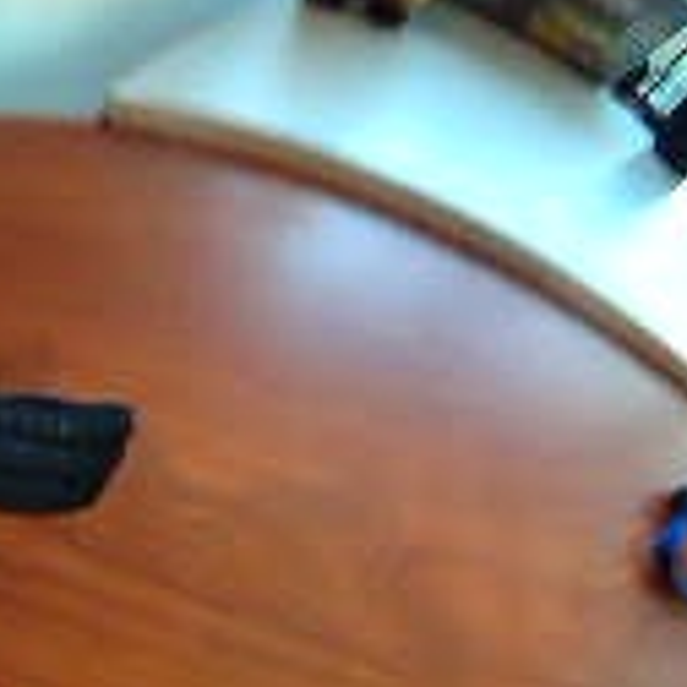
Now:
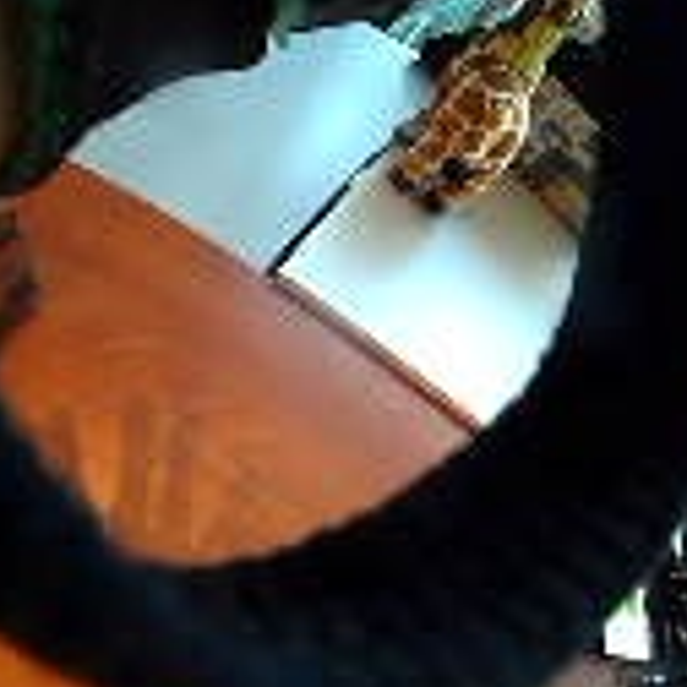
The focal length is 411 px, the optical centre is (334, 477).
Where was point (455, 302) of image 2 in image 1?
[462, 112]
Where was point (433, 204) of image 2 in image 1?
[381, 10]
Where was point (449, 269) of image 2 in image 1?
[434, 77]
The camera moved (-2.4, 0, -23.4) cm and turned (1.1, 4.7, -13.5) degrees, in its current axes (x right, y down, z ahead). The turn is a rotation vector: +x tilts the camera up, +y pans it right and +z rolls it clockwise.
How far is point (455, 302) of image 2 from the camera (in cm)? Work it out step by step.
Match in image 1: (462, 112)
Lens distortion: too large to triangulate
Depth ≈ 44.0 cm
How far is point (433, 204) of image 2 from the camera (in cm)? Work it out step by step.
Match in image 1: (381, 10)
Lens distortion: too large to triangulate
Depth ≈ 45.3 cm
